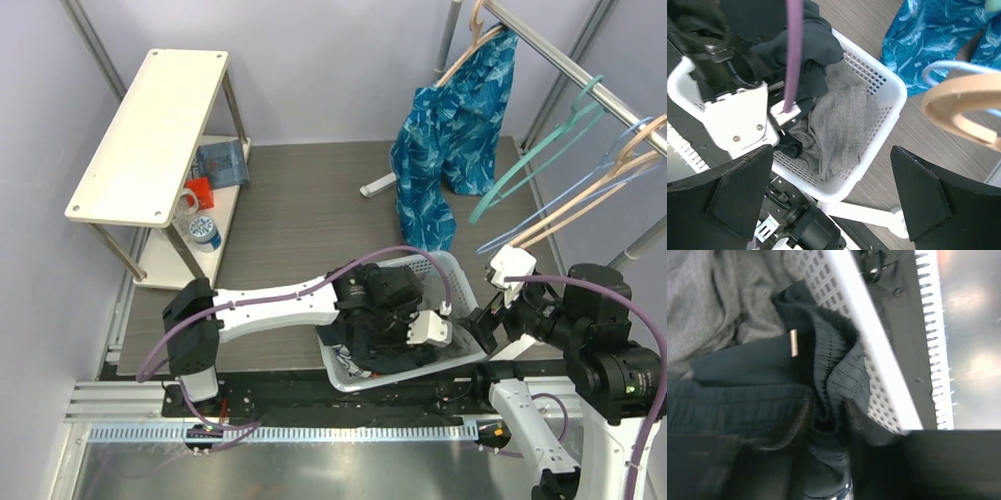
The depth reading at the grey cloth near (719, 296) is 5.2 in.
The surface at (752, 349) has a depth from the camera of 5.5 in.
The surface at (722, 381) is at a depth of 5.4 in.
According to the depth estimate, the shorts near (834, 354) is 5.4 in from the camera.
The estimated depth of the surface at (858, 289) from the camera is 5.4 in.
